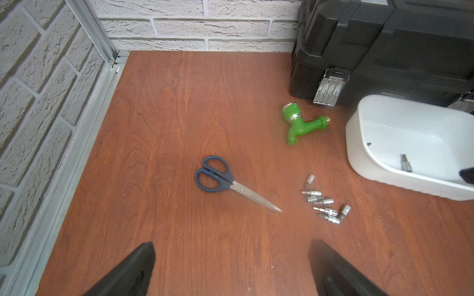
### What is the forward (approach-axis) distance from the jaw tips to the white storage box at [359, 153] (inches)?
8.0 inches.

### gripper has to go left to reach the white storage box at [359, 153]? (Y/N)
N.

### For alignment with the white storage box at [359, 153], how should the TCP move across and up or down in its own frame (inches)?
9.0 inches right / 2.0 inches down.

